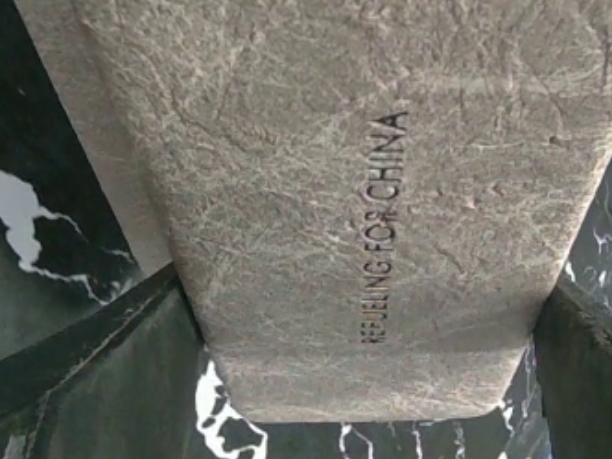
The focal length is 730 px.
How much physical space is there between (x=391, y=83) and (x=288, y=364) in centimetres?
7.5

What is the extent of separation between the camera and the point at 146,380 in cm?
10.9

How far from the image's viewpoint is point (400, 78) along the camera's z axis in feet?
0.287

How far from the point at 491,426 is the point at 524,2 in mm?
391

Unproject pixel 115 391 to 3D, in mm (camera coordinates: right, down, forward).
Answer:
(-24, 21, 97)

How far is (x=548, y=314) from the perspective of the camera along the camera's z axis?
125mm

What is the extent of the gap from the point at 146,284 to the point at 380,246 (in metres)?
0.042

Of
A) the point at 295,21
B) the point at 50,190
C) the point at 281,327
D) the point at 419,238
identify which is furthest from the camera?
the point at 50,190

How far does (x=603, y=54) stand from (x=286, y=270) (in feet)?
0.199

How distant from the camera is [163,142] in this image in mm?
98

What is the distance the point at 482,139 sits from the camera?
0.314 feet

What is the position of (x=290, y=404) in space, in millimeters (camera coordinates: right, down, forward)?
(-3, 38, 162)

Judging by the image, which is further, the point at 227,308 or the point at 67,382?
the point at 227,308

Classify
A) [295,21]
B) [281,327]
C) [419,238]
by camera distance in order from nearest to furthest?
[295,21] → [419,238] → [281,327]

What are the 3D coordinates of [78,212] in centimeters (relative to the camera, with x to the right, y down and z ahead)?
(-6.0, -0.5, 20.0)

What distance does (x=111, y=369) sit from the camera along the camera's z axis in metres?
0.097

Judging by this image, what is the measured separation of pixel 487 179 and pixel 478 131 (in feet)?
0.033

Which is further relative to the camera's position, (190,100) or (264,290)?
(264,290)

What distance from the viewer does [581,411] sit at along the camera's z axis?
10.6cm

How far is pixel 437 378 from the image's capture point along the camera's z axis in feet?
0.497

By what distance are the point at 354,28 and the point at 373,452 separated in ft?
0.946

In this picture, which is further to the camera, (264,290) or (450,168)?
(264,290)

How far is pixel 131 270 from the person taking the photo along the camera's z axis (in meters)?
0.216
